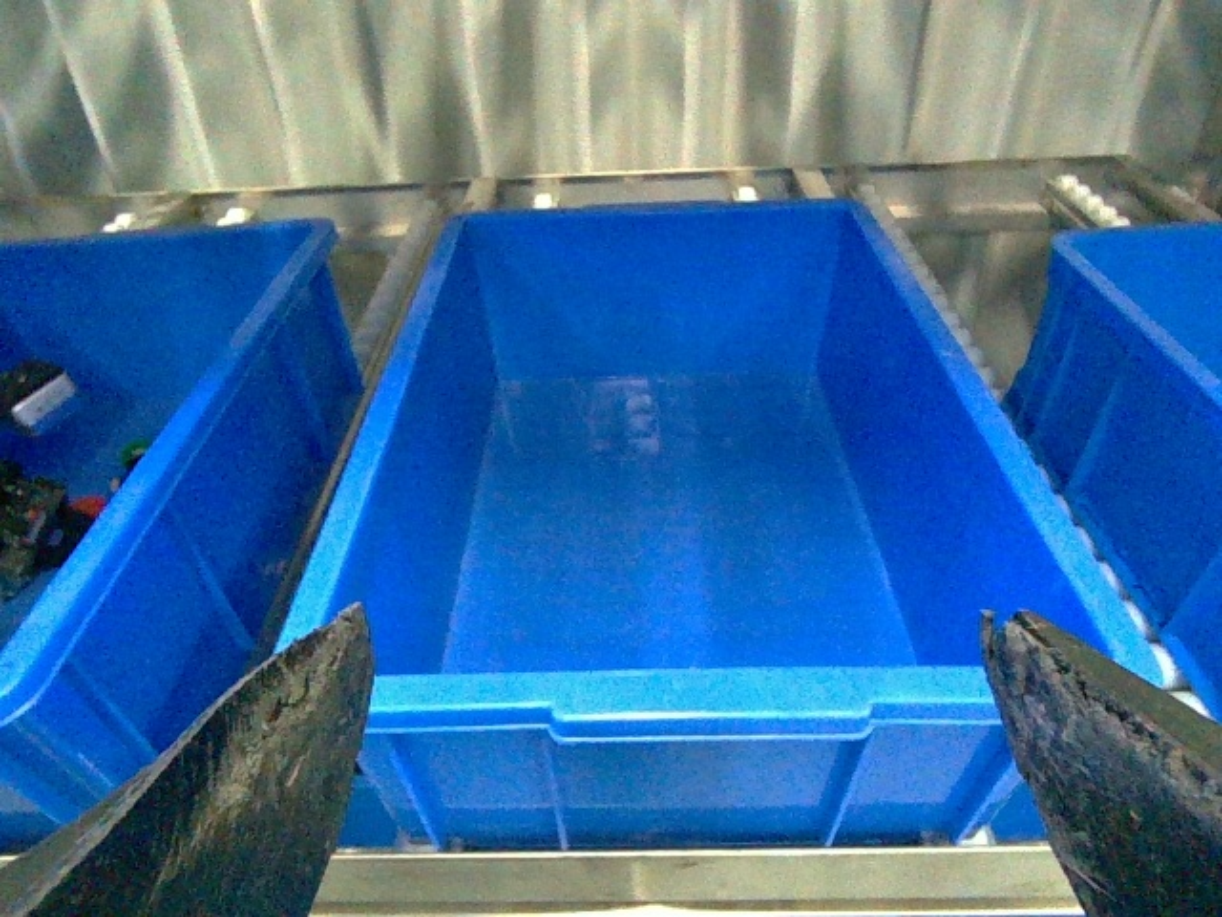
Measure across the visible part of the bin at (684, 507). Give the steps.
True size ≈ 35.3 cm
Edge pixels: (323, 530), (1068, 519)
Size in pixels = √((1068 − 323)² + (530 − 519)²) = 745 px
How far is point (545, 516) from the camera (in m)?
0.62
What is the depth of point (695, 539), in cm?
60.1
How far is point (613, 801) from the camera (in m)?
0.38
